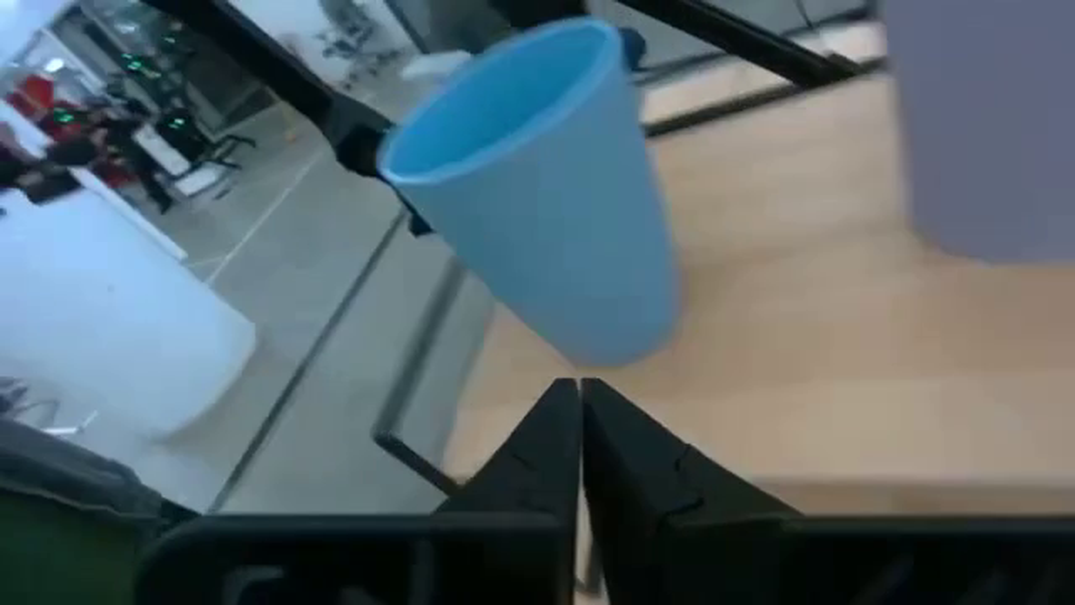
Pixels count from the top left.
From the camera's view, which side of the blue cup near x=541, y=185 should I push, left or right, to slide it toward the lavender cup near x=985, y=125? left
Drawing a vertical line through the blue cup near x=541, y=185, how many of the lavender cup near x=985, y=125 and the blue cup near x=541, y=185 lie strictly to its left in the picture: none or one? none
